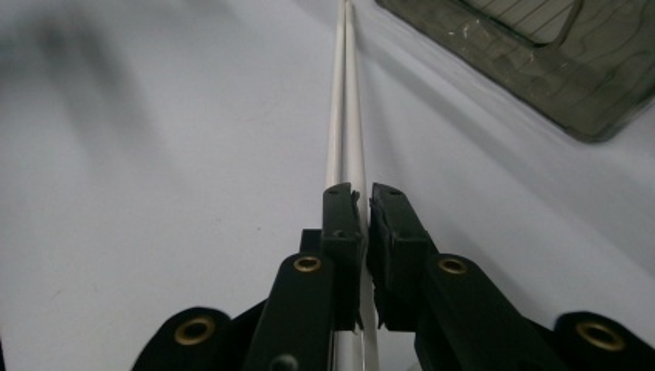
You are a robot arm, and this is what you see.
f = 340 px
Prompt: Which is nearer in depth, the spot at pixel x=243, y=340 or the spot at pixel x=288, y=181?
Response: the spot at pixel x=243, y=340

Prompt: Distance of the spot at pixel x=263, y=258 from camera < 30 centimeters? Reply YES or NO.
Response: YES

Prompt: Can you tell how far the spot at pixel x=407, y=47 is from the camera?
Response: 18.5 centimeters

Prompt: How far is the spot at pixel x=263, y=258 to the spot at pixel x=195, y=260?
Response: 3.4 centimeters

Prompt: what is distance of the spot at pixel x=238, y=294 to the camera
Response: 14.7 centimeters

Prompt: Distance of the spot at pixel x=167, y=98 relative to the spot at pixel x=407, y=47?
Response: 14.8 centimeters

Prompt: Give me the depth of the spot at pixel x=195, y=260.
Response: 15.9 centimeters

